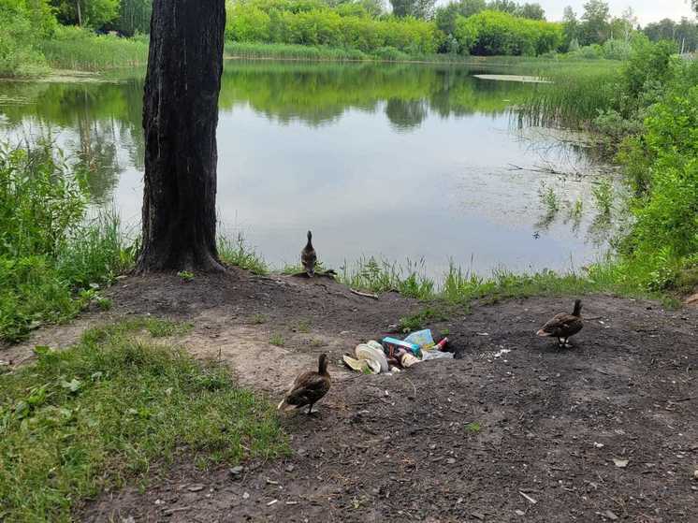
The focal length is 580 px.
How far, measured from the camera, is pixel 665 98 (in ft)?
54.6

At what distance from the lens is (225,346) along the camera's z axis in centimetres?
491

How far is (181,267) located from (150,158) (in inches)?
47.9

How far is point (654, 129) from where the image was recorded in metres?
9.01

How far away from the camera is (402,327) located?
6.04m

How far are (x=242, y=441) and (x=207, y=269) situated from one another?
3.35 meters

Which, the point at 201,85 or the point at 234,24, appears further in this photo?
the point at 234,24

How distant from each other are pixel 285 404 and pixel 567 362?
2.37m

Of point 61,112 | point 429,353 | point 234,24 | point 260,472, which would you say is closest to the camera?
point 260,472

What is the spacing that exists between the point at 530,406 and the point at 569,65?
46501 millimetres

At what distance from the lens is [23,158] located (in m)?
8.43

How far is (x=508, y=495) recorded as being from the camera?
3.20 m

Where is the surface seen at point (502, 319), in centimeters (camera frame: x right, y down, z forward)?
(155, 58, 588)

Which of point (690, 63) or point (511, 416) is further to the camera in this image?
point (690, 63)

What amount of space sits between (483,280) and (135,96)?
21248 millimetres

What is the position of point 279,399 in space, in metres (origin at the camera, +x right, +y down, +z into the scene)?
(-0.49, 0.96, 4.08)

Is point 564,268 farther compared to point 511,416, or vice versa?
point 564,268

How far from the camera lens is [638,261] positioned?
832cm

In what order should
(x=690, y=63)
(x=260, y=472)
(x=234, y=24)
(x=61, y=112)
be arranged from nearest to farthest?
(x=260, y=472) < (x=690, y=63) < (x=61, y=112) < (x=234, y=24)

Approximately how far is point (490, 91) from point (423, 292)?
113ft

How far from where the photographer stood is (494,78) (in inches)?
2056

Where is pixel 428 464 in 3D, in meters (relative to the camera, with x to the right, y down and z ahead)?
(0.47, 1.19, 3.43)

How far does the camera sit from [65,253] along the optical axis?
677 cm
